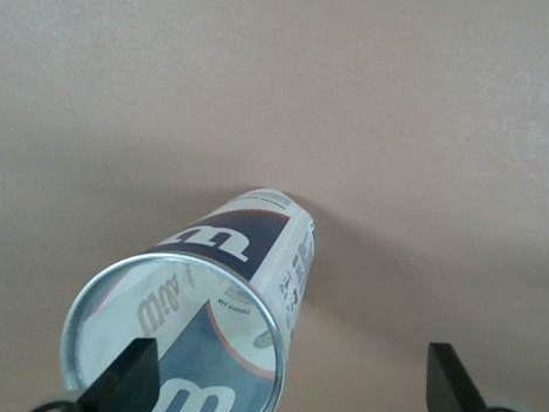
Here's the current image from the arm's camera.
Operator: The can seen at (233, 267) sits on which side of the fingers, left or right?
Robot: left
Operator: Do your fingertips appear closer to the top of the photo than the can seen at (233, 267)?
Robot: no
